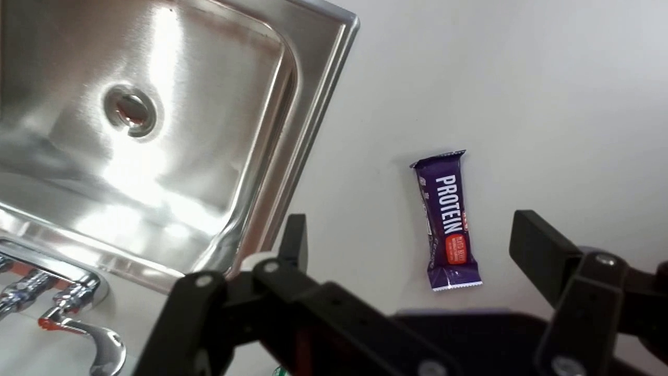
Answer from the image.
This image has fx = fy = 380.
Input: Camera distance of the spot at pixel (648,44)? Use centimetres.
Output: 30.2 cm
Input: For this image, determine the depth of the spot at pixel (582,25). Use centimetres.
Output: 30.1 cm
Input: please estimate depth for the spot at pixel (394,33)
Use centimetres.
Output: 31.7 cm
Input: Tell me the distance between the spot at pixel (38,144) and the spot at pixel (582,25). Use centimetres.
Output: 63.7 cm
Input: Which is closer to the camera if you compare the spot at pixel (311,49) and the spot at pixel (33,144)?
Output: The spot at pixel (311,49)
